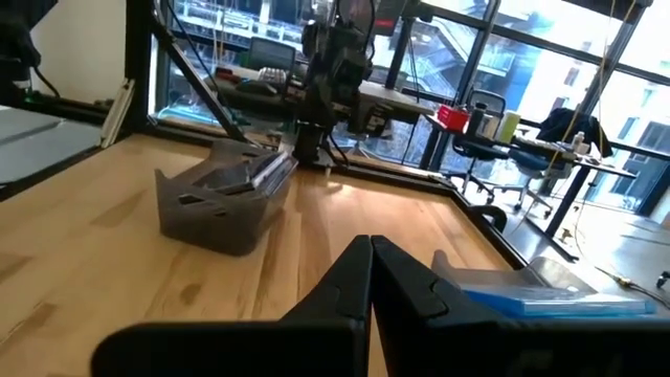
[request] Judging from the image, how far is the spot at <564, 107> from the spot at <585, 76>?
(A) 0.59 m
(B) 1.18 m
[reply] A
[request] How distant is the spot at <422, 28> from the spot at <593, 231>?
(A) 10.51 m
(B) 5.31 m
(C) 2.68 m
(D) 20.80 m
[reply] C
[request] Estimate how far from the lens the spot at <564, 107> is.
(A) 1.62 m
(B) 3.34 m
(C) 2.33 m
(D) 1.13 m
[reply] B
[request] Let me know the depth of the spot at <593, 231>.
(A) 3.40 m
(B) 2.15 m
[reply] A
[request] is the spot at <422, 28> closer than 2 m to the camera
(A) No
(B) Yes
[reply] A
